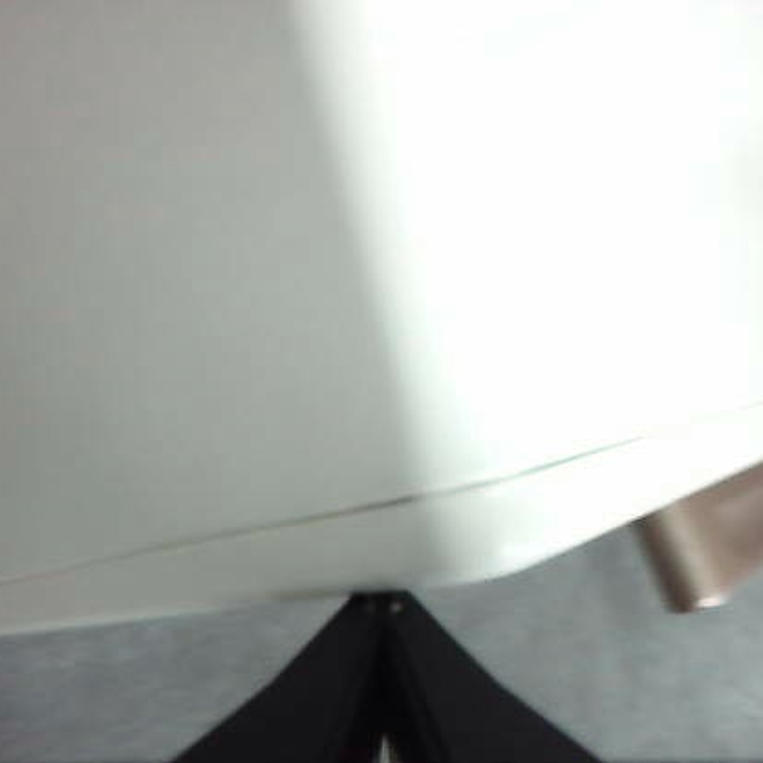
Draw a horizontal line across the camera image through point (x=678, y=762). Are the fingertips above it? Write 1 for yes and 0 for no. 1
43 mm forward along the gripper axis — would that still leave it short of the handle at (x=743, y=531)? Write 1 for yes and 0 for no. 1
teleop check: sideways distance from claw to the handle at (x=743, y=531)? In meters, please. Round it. right 0.09 m
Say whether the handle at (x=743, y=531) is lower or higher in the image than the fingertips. higher
